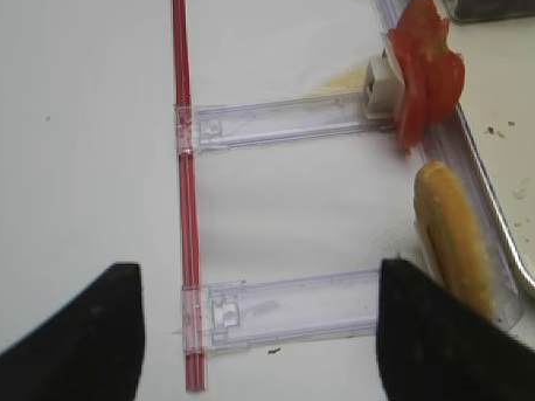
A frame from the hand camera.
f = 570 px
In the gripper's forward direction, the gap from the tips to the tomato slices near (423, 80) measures 25.1cm.
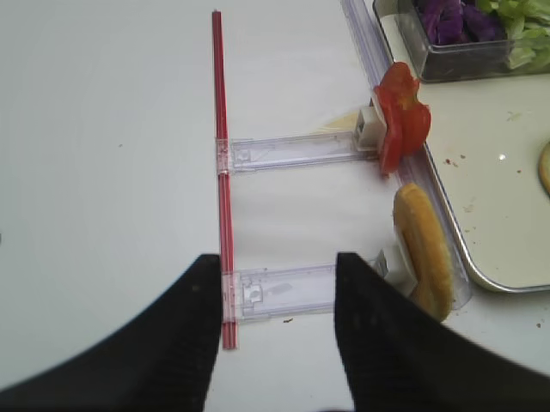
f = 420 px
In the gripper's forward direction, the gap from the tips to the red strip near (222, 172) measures 27.0cm.
